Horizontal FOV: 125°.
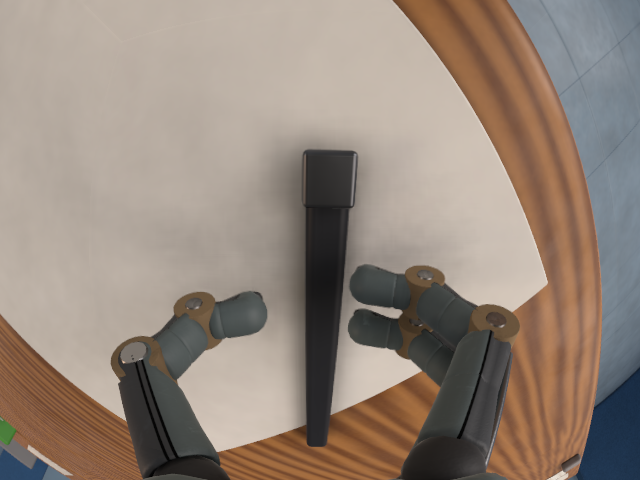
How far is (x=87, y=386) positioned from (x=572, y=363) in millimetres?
432

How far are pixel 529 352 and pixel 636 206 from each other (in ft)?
5.798

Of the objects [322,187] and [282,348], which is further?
[282,348]

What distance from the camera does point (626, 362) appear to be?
66.49 inches

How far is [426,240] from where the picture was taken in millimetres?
117

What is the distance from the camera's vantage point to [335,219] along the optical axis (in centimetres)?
10.4

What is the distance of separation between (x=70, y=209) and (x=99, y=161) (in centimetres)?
3.5

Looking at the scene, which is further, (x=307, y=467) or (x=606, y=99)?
(x=606, y=99)

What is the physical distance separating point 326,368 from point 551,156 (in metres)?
0.151

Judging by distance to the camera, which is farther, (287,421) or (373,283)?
(287,421)

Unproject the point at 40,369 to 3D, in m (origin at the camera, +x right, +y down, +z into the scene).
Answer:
(-0.289, 0.134, 0.184)

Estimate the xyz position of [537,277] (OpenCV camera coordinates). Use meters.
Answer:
(0.117, 0.020, 0.128)

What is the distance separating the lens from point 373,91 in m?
0.091

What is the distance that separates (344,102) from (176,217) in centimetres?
7.9

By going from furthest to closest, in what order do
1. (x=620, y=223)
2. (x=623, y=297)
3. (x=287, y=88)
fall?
(x=623, y=297) → (x=620, y=223) → (x=287, y=88)

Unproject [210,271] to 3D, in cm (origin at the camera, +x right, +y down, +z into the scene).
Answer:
(-4.8, 1.4, 12.3)

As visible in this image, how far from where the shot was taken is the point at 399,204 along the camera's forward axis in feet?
0.360

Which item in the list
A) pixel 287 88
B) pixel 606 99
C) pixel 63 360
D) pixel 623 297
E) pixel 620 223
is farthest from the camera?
pixel 623 297

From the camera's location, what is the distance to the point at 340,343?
0.143 m

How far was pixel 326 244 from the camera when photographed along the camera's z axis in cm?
10.8

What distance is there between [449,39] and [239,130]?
85 mm

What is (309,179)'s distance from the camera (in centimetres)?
9.3

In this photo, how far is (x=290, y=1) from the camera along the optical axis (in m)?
0.076
